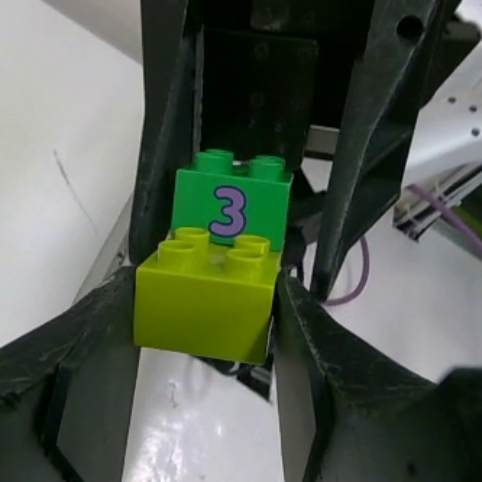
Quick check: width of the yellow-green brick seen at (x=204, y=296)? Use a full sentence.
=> From the image, the width of the yellow-green brick seen at (x=204, y=296) is estimated at 31 mm.
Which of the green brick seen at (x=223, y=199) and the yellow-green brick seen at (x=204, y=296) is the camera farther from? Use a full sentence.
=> Looking at the green brick seen at (x=223, y=199) and the yellow-green brick seen at (x=204, y=296), the one further back is the green brick.
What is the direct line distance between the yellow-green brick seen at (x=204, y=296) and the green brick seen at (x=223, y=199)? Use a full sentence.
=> The direct distance between the yellow-green brick seen at (x=204, y=296) and the green brick seen at (x=223, y=199) works out to 36 mm.
